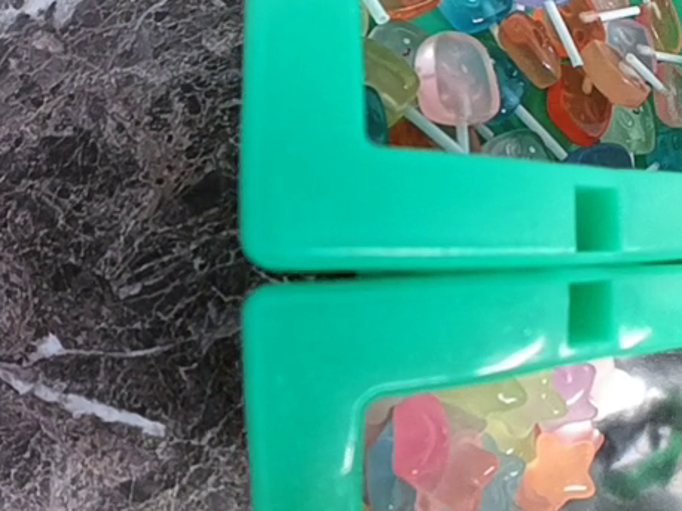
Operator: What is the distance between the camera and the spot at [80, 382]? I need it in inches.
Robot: Around 5.2 in
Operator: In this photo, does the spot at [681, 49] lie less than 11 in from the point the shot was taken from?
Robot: Yes
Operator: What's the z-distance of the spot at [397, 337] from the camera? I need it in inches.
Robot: Around 1.8 in
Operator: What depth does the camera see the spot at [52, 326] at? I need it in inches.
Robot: Around 5.1 in
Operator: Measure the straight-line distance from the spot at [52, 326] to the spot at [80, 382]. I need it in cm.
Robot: Around 1.8 cm
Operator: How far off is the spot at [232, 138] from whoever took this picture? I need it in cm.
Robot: Around 14.0 cm
